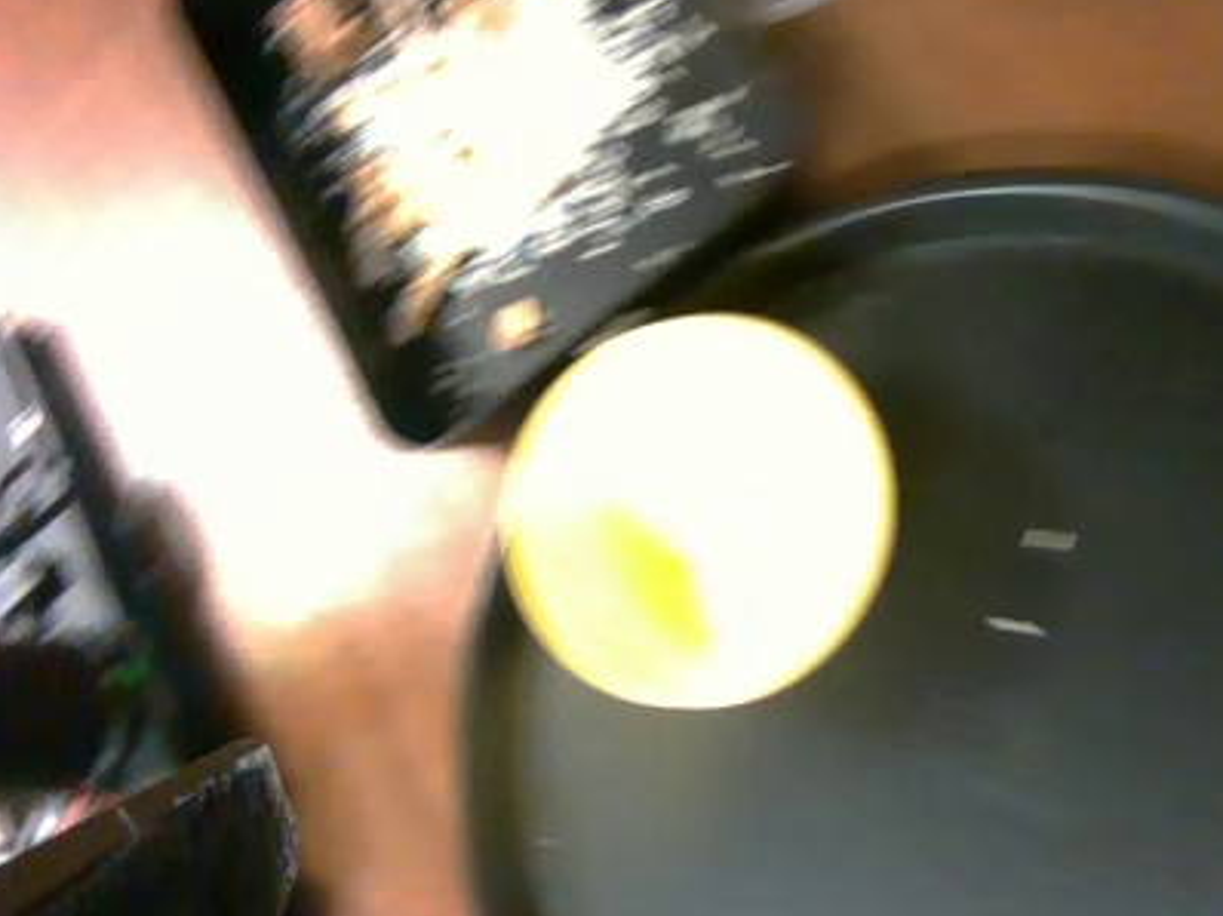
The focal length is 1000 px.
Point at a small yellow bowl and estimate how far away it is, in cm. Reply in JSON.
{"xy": [696, 514], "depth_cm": 35.1}
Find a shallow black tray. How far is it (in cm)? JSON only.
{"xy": [444, 379], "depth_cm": 40.0}
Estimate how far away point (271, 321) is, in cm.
43.8
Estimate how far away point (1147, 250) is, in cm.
32.0
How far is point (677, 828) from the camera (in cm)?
34.2
